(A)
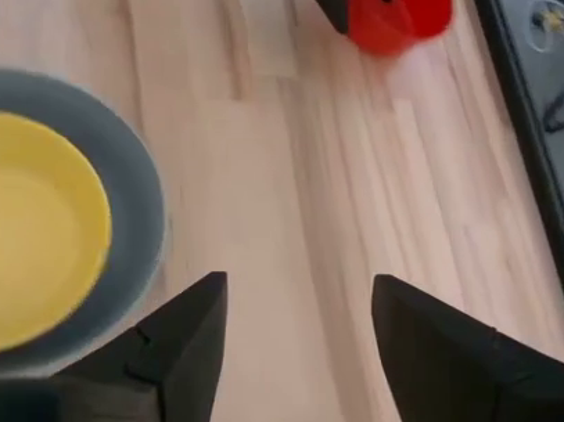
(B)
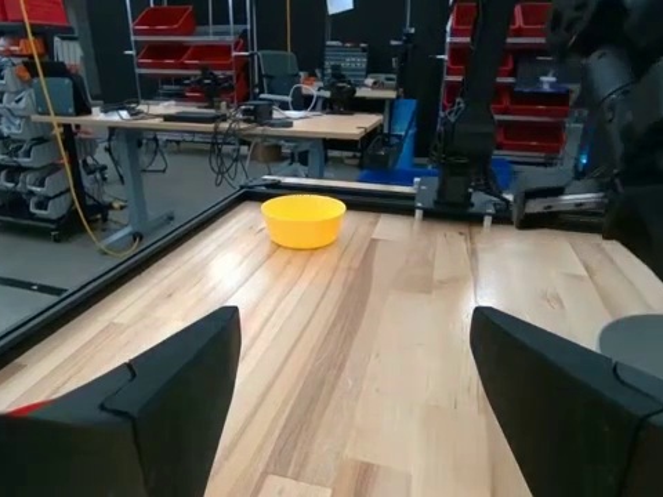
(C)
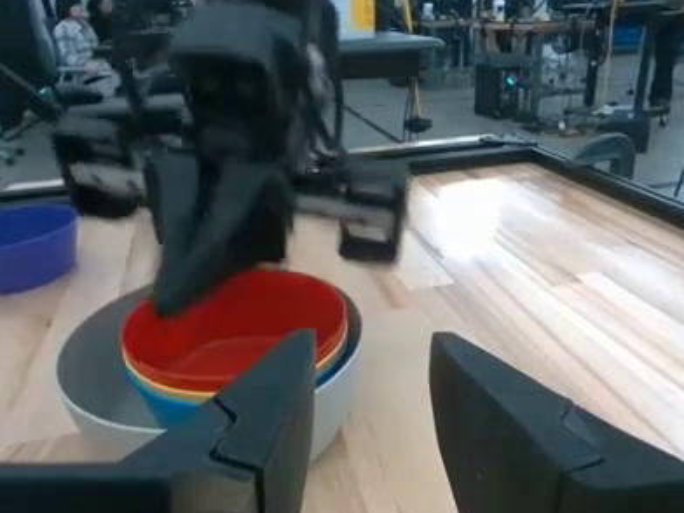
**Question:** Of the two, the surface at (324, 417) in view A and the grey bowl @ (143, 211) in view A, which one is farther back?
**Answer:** surface at (324, 417) in view A

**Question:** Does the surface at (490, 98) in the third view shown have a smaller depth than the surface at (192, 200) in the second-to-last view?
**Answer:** no

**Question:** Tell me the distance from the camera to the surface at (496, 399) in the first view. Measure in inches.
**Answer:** 2.4

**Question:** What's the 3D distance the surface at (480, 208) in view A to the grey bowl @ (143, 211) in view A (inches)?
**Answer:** 13.1

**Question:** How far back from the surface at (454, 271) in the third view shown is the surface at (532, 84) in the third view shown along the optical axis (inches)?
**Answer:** 149.3

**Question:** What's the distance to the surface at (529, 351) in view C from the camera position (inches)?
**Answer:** 15.2

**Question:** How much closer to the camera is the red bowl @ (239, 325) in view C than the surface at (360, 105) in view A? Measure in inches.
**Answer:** 3.3

